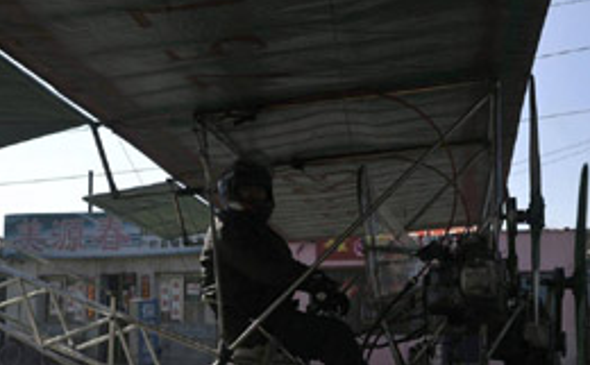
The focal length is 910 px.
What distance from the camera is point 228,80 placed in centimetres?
557

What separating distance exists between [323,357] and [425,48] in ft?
6.20

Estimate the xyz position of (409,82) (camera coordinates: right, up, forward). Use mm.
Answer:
(710, 619, 5760)

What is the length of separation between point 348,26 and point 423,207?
12.6 ft

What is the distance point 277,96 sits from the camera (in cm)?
593

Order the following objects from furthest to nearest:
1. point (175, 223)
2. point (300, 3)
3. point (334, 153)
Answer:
point (175, 223)
point (334, 153)
point (300, 3)

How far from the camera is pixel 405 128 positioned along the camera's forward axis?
264 inches

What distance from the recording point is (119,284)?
86.2 feet

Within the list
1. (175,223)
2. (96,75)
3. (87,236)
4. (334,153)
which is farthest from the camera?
(87,236)

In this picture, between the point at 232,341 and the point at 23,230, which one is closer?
the point at 232,341

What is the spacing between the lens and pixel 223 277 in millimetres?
5598

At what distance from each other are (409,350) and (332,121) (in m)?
1.69

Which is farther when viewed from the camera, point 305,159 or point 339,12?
point 305,159

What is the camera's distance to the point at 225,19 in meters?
4.70

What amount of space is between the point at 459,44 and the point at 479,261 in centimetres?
126

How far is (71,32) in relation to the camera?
474cm

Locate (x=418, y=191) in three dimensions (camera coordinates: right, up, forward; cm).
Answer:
(112, -9, 839)

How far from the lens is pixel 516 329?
5581 mm

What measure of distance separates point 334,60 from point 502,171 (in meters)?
1.53

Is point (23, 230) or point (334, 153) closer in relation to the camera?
point (334, 153)

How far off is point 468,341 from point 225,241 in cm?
179

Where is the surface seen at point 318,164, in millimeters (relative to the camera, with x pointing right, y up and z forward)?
(189, 144, 7414)

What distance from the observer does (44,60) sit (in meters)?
5.07
